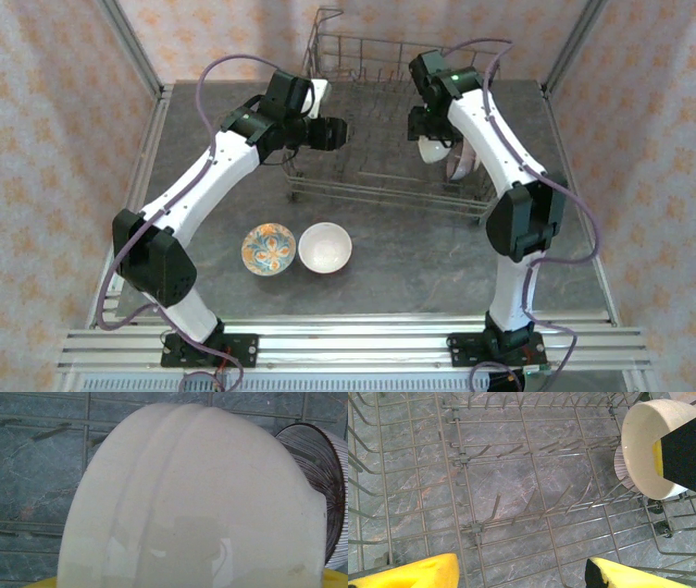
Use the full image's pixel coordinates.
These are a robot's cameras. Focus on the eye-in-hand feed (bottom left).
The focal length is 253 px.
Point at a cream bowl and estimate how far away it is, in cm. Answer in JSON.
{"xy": [187, 524], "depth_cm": 6.0}
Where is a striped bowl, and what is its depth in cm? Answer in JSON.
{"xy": [345, 504], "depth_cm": 13.0}
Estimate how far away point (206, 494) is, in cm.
6.3
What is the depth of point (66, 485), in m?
0.26
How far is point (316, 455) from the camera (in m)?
0.17
